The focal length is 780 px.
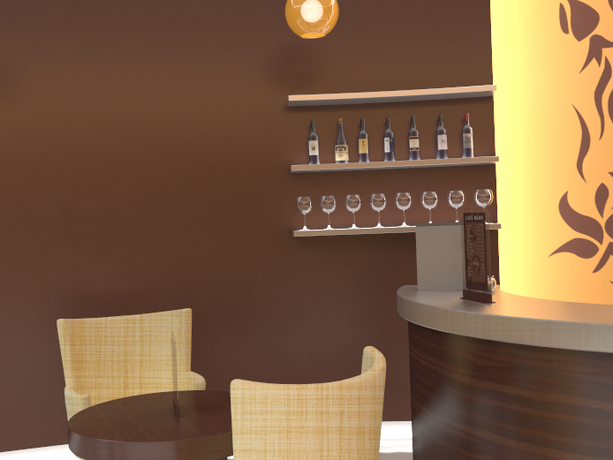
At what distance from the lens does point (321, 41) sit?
17.2 ft

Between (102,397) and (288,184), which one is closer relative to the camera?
(102,397)

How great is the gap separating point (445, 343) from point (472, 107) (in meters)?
2.30

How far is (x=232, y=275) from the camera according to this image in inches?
205

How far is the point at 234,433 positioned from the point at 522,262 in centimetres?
400

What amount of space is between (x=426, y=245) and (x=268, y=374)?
1.77m

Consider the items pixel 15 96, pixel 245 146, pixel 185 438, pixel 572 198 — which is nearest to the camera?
pixel 185 438

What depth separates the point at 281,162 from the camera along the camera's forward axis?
524cm

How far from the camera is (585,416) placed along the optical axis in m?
2.81

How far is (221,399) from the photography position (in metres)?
3.58

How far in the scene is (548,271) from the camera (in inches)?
230

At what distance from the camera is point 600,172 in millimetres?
5711

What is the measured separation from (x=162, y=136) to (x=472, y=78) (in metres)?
2.08

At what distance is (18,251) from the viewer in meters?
4.87

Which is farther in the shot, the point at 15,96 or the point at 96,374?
the point at 15,96

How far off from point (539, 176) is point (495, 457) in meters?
3.18

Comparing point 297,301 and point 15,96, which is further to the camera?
point 297,301

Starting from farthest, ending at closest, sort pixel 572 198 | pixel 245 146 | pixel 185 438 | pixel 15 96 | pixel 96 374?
1. pixel 572 198
2. pixel 245 146
3. pixel 15 96
4. pixel 96 374
5. pixel 185 438

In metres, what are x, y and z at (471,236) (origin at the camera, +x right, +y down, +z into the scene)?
(0.74, 0.03, 3.53)

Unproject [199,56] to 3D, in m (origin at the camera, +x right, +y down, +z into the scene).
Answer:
(-0.71, -1.15, 5.16)

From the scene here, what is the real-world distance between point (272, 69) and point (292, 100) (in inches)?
14.5

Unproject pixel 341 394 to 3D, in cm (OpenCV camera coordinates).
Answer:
(11, 51, 243)

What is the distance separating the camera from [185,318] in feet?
14.1
